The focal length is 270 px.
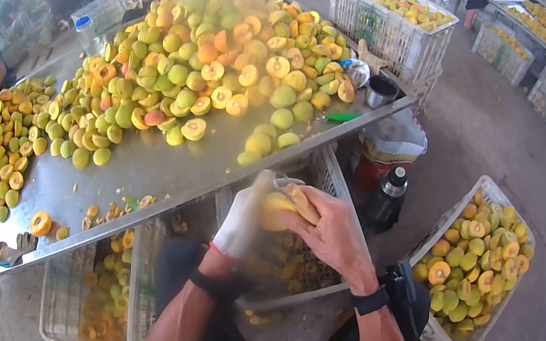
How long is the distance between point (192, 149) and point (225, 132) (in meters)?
0.096

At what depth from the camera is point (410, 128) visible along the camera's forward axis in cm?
88.6

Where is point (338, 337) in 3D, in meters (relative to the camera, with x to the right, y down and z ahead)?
(0.193, 0.485, 0.651)

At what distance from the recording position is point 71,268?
71.1cm

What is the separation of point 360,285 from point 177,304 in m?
0.260

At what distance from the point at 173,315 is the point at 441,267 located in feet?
2.177

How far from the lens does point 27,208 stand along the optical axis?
0.563m

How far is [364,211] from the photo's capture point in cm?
91.5

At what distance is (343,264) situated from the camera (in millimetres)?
331

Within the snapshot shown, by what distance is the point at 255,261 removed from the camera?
2.831 feet

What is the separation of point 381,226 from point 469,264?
39.4 centimetres

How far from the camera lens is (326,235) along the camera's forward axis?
0.347 m

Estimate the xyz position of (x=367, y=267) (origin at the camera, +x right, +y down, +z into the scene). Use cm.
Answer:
(12.8, 13.2, 33.0)

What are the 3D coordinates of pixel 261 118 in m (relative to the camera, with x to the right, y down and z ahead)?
(-0.029, -0.136, 0.700)

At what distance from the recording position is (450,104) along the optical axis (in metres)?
1.521

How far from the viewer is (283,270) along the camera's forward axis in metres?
0.858

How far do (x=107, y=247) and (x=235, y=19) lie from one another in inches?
37.36
